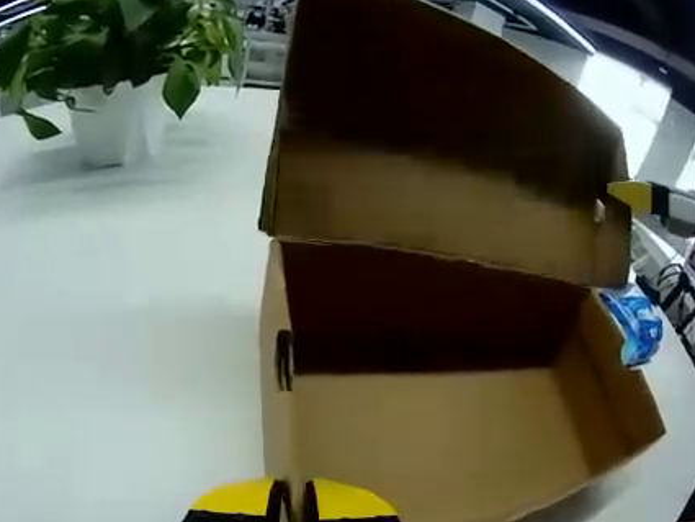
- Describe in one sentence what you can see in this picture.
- An open, empty cardboard box with a raised lid sits on a white table near a leafy green plant in a white pot, with yellow-tipped gripper fingers at the bottom edge and another yellow-tipped tool at the right.
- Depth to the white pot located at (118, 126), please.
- 352mm.
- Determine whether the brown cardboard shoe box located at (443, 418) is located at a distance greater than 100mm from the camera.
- Yes.
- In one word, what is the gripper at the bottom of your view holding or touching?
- Box
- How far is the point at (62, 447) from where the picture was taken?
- 129mm.
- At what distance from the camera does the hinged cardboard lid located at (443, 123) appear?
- 212mm.
